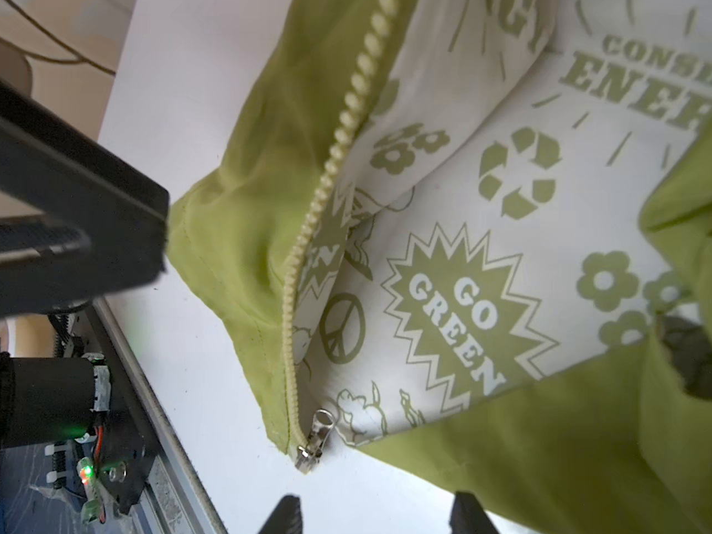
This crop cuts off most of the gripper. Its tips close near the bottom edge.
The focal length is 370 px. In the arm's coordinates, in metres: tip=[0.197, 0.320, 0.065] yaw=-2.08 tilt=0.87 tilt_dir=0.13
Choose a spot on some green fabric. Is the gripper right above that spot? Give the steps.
Green fabric: pixel (236, 221)
Spot straight below the gripper: (450, 475)
Gap right in the picture ≈ -0.060 m
Gap up in the picture ≈ 0.088 m
Picture right, in the arm's axes = (cos(yaw), sin(yaw)) = (cos(-2.08), sin(-2.08)) = (-0.487, -0.873)
Picture up, in the arm's axes = (-sin(yaw), cos(yaw)) = (0.873, -0.487)
Move = gap right × picture right + gap up × picture up = -0.060 × (-0.487, -0.873) + 0.088 × (0.873, -0.487) = (0.106, 0.010) m
Goal = tip + move = (0.197, 0.320) + (0.106, 0.010) = (0.303, 0.330) m
Distance to move = √(0.106² + 0.010²) = 0.106 m
Lined up (within 0.02 m)? 0.106 ≥ 0.02, so no
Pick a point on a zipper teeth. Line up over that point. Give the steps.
Zipper teeth: pixel (383, 18)
Spot straight below the gripper: (450, 475)
Gap right in the picture ≈ 0.022 m (as if seen from straight overhead; perspective puts the point's pixel left of the landing spot)
Gap up in the picture ≈ 0.103 m
Picture right, in the arm's axes = (cos(yaw), sin(yaw)) = (cos(-2.08), sin(-2.08)) = (-0.487, -0.873)
Picture up, in the arm's axes = (-sin(yaw), cos(yaw)) = (0.873, -0.487)
Move = gap right × picture right + gap up × picture up = 0.022 × (-0.487, -0.873) + 0.103 × (0.873, -0.487) = (0.079, -0.069) m
Goal = tip + move = (0.197, 0.320) + (0.079, -0.069) = (0.276, 0.251) m
Distance to move = √(0.079² + (-0.069)²) = 0.105 m
Lined up before the move (within 0.02 m)? 0.105 ≥ 0.02, so no
